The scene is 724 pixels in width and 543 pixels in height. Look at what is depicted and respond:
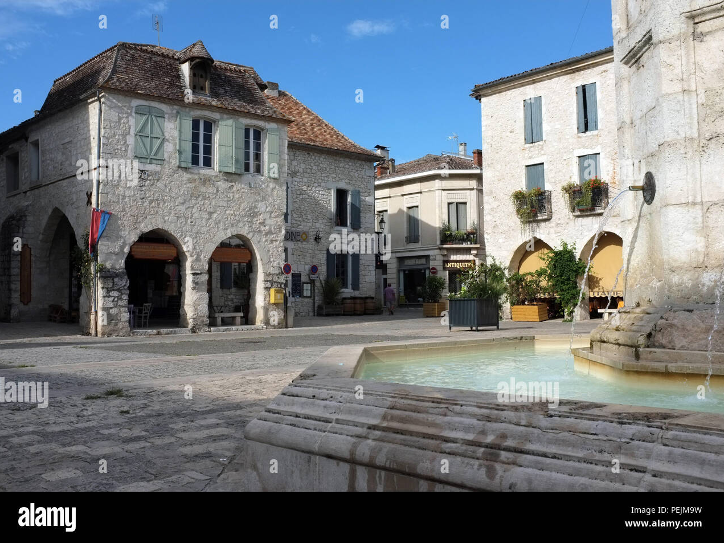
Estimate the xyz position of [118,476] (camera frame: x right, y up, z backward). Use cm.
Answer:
(-149, -125, -368)

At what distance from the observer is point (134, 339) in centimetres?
1609

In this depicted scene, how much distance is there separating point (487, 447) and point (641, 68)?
607 centimetres

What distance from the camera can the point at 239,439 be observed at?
4567 millimetres

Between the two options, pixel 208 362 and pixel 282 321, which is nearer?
pixel 208 362

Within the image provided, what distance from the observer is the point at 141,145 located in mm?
17588

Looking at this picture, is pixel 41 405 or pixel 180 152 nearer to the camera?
pixel 41 405

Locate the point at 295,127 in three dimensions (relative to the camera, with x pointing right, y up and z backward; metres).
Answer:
(-2.95, 6.37, -26.65)

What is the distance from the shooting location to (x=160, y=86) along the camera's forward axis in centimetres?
1820

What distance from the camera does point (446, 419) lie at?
286 centimetres

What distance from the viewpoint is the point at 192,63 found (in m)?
19.0

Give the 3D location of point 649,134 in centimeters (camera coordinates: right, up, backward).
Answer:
(319, 151, -669)

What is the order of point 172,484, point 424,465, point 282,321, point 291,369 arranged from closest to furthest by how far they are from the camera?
point 424,465, point 172,484, point 291,369, point 282,321

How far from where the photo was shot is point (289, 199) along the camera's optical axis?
25646 millimetres

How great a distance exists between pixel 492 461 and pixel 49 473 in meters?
2.82

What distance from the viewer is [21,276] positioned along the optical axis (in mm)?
20275

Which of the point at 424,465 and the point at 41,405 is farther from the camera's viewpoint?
the point at 41,405

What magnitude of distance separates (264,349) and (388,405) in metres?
9.38

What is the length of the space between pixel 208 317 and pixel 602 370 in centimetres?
1462

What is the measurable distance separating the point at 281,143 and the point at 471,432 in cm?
1905

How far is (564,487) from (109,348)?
41.3 feet

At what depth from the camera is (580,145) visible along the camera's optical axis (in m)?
21.4

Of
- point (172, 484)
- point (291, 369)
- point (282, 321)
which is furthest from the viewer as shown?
point (282, 321)
